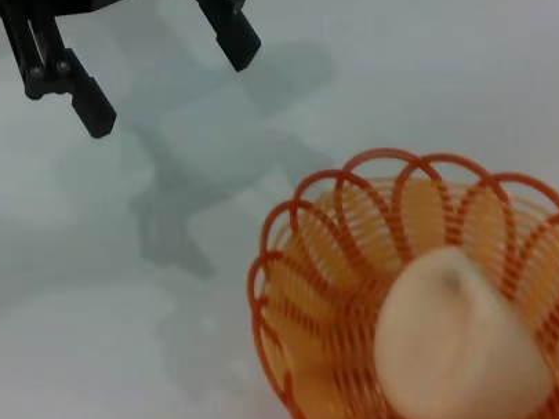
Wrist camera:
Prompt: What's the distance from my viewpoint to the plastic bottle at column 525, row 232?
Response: I'd need a view that shows the plastic bottle, and this one doesn't.

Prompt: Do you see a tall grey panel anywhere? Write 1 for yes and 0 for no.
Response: 0

